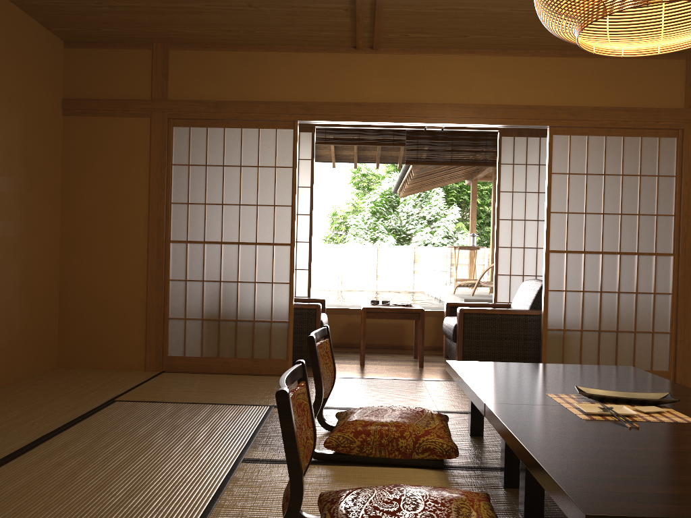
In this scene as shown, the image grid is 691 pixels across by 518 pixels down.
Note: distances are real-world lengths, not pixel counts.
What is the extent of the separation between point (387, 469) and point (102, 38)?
3805 millimetres

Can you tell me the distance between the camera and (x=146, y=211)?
4.57 metres

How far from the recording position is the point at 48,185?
4398 mm

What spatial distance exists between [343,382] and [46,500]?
2.47 m

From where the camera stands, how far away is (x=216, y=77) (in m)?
4.54

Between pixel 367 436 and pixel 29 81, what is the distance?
339 centimetres

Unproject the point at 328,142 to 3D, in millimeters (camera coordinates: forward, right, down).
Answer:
(6269, -173, -1345)

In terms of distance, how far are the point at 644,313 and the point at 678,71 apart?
3973 millimetres

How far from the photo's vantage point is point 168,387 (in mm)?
4031

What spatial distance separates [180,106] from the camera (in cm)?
453

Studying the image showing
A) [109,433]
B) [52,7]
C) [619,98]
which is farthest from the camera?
[619,98]

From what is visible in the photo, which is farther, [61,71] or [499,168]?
[499,168]

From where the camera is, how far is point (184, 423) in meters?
3.15

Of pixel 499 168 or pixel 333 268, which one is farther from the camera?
pixel 333 268

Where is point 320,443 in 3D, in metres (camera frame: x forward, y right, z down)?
(2.87, -0.12, 0.83)

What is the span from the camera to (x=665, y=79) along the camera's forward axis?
446cm

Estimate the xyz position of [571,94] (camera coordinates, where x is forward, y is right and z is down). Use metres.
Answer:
(4.48, 1.69, -1.32)

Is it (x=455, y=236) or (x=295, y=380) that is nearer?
(x=295, y=380)

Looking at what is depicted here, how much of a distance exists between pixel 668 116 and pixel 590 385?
2788 millimetres

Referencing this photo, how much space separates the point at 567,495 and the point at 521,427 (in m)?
0.55

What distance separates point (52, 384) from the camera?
4.03 m

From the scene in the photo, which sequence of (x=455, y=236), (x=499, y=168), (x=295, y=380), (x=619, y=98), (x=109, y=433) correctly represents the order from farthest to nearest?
(x=455, y=236) > (x=499, y=168) > (x=619, y=98) > (x=109, y=433) > (x=295, y=380)

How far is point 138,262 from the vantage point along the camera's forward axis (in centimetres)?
457
